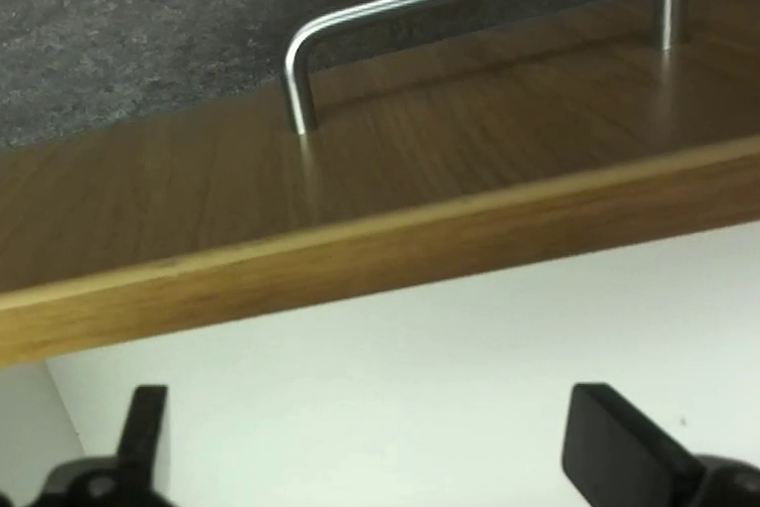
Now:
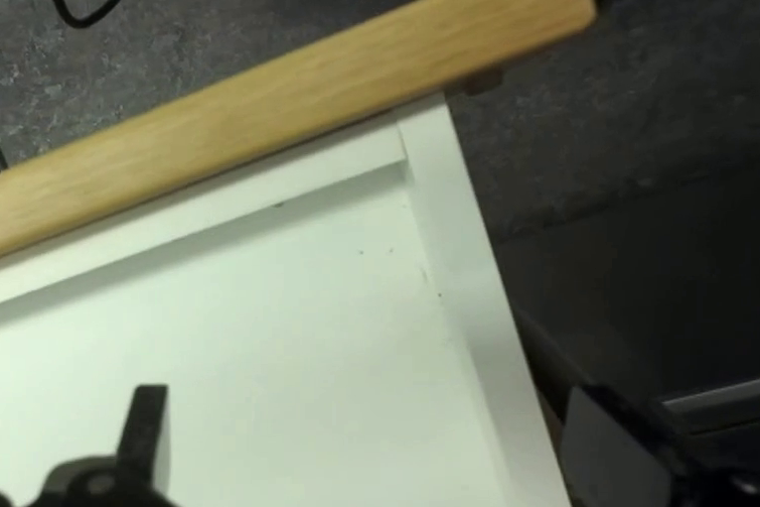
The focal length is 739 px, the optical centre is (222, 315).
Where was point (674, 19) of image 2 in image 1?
out of view
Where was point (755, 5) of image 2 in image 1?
out of view
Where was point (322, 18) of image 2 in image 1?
out of view
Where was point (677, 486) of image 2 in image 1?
on the gripper
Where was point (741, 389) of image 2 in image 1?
out of view
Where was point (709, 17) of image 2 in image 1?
out of view
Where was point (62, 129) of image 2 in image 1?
out of view
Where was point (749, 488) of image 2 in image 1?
on the gripper
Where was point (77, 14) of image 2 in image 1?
out of view
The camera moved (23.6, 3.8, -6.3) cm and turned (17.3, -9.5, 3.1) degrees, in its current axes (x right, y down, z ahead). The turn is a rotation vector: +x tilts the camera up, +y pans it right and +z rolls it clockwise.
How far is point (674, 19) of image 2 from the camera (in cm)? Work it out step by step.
In image 1: out of view, so can't triangulate
Depth by eye ≈ 88.0 cm
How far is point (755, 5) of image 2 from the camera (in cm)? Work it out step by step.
In image 1: out of view, so can't triangulate
Depth by eye ≈ 86.1 cm
